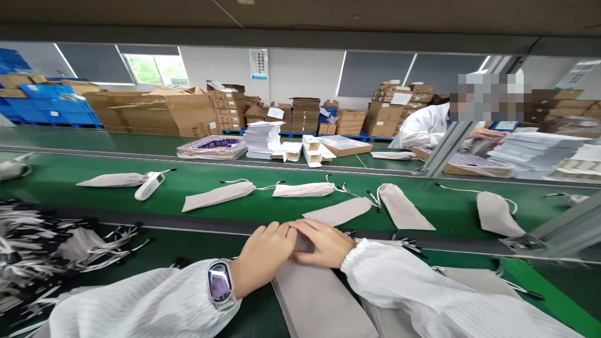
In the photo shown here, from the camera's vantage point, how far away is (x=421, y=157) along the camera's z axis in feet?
2.673

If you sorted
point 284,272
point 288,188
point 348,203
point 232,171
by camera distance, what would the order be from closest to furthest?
point 284,272
point 348,203
point 288,188
point 232,171

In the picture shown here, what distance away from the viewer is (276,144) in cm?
74.5

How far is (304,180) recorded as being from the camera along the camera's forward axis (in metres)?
0.561

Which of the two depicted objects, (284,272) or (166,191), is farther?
(166,191)

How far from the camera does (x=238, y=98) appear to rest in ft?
10.188

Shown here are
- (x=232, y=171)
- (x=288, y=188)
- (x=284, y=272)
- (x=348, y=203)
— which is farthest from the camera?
(x=232, y=171)

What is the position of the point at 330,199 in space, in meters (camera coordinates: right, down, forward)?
(0.086, 0.118, 0.495)

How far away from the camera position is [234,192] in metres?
0.438

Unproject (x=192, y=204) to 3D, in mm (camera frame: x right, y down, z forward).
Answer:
(-262, 114, 400)

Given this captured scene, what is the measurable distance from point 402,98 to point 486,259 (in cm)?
333.8

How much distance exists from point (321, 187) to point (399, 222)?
207mm

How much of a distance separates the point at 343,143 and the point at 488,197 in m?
0.539

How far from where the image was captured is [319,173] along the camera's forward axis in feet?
1.985

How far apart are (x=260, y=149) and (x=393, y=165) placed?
61.9 centimetres

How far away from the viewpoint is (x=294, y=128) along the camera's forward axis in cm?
324.4

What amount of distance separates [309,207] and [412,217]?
0.808ft

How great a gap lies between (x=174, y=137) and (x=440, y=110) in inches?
61.06

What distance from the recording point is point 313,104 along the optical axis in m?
2.923

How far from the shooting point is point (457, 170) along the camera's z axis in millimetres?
648

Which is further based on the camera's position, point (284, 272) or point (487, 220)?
point (487, 220)

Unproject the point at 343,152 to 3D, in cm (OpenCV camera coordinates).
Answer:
(19.4, -10.2, 77.1)
